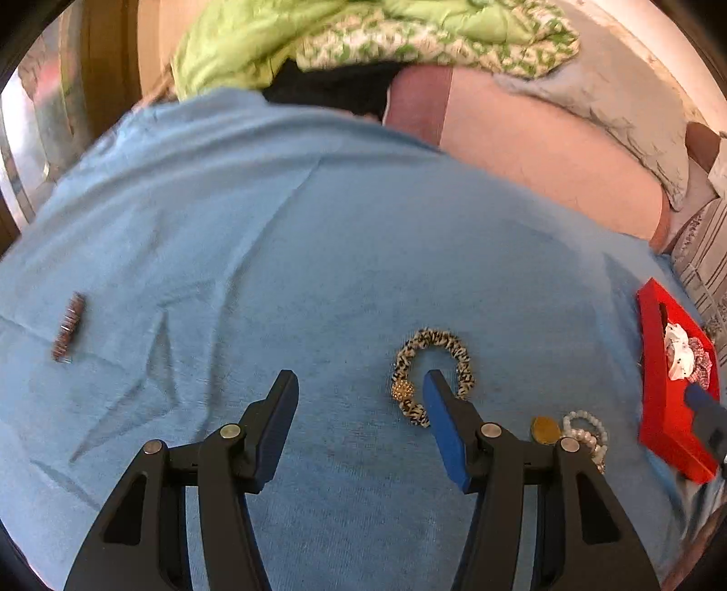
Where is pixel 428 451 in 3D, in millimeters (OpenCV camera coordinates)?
(38, 82, 136)

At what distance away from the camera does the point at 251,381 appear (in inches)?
5.62

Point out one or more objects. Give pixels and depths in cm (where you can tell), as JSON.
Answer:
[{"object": "blue sheet", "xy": [318, 255], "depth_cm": 21.0}, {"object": "leopard-print hair band", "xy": [464, 369]}, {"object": "small brown hair clip", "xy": [68, 328]}]

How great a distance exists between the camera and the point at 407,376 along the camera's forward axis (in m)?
0.16

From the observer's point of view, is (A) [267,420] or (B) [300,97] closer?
(A) [267,420]

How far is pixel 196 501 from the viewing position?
94 millimetres

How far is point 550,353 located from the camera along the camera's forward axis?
0.618ft

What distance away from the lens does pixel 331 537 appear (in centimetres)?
9.9

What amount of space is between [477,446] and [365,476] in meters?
0.08

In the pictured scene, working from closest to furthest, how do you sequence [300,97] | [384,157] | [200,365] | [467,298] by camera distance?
1. [200,365]
2. [467,298]
3. [384,157]
4. [300,97]

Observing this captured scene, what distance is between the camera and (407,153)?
364 millimetres

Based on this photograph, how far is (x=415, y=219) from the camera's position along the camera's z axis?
26.0 cm

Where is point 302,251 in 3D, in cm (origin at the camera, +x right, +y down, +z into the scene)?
(-4.5, -4.0, 20.9)

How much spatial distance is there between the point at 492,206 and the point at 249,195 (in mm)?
289

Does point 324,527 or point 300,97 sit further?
point 300,97

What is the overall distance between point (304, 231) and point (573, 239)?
0.37 m

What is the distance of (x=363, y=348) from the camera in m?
0.17

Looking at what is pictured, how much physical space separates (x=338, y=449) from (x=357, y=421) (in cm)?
1.9
